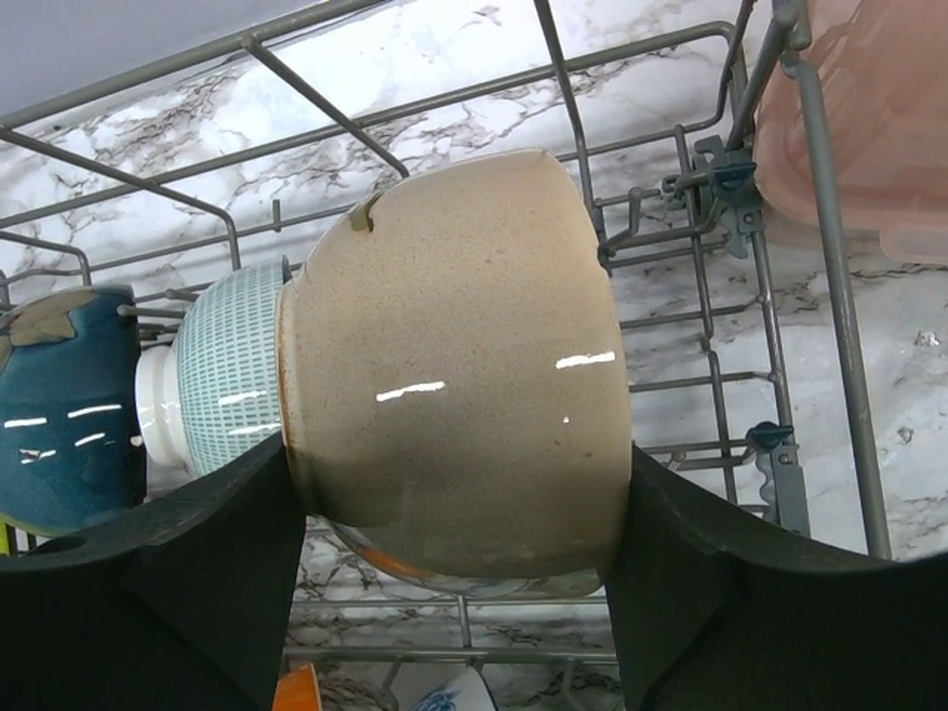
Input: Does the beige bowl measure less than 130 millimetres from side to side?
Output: Yes.
